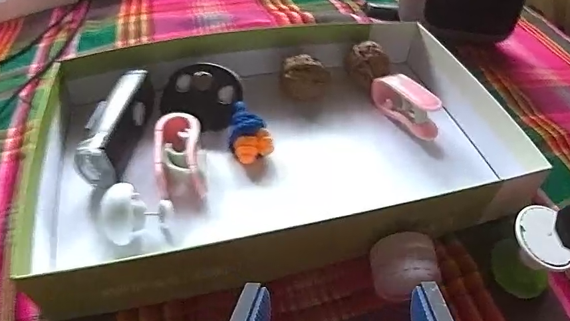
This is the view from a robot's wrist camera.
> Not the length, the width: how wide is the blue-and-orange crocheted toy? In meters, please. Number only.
0.020
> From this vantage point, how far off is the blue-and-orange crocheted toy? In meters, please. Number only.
0.197
